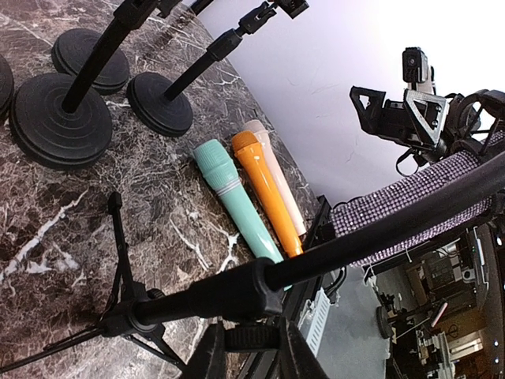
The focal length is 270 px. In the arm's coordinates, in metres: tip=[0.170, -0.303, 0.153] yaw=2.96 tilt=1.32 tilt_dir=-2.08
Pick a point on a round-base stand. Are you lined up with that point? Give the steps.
Round-base stand: at (60, 140)
Spot straight below the gripper: (252, 334)
Gap right in the image: about -0.098 m
Gap up in the image: about 0.143 m
Image right, in the arm's axes = (cos(yaw), sin(yaw)) = (cos(2.96), sin(2.96)) = (-0.984, 0.181)
Image up, in the arm's axes = (-sin(yaw), cos(yaw)) = (-0.181, -0.984)
Move = gap right * image right + gap up * image up = -0.098 * (-0.984, 0.181) + 0.143 * (-0.181, -0.984) = (0.071, -0.158) m
Target = tip + move = (0.170, -0.303) + (0.071, -0.158) = (0.241, -0.461) m
Distance to move = sqrt(0.071^2 + (-0.158)^2) = 0.173 m
Lined up (within 0.02 m)? 0.173 >= 0.02, so no
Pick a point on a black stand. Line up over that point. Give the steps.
Black stand: at (158, 102)
Spot straight below the gripper: (252, 334)
Gap right in the image: about -0.029 m
Gap up in the image: about 0.283 m
Image right, in the arm's axes = (cos(yaw), sin(yaw)) = (cos(2.96), sin(2.96)) = (-0.984, 0.181)
Image up, in the arm's axes = (-sin(yaw), cos(yaw)) = (-0.181, -0.984)
Move = gap right * image right + gap up * image up = -0.029 * (-0.984, 0.181) + 0.283 * (-0.181, -0.984) = (-0.023, -0.284) m
Target = tip + move = (0.170, -0.303) + (-0.023, -0.284) = (0.147, -0.587) m
Distance to move = sqrt((-0.023)^2 + (-0.284)^2) = 0.285 m
Lined up before the move (within 0.02 m)? 0.285 >= 0.02, so no
